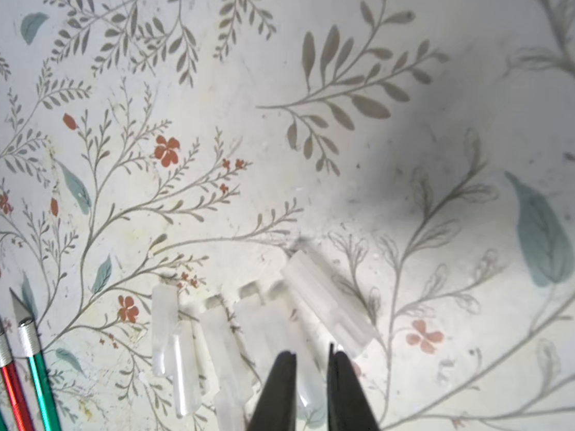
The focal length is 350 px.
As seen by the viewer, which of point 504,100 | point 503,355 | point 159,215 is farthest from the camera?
point 159,215

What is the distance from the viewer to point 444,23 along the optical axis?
9.6cm

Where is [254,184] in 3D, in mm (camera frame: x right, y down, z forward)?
(-13, -13, 143)

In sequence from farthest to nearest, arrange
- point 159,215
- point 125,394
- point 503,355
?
point 125,394 > point 159,215 > point 503,355

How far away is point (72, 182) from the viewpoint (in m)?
0.194

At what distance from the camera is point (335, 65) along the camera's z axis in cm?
11.4

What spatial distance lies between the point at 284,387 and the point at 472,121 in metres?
0.087

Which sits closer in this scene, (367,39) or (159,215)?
(367,39)

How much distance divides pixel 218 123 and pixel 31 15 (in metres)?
0.120

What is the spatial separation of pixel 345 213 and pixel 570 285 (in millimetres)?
72

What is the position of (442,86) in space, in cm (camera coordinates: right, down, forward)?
(4.8, -3.8, 10.1)

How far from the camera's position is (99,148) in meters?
0.178

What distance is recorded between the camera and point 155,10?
0.463 ft

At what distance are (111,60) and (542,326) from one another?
196mm

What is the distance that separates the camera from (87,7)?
0.157 m

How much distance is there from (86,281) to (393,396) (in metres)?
0.172

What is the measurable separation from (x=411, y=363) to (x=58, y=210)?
0.643 feet

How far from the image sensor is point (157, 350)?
191 mm

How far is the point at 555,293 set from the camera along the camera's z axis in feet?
0.341

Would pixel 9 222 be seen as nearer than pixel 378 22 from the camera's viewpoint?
No

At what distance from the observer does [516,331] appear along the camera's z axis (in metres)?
0.112

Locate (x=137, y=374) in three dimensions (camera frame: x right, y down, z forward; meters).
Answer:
(-0.082, 0.081, 0.212)
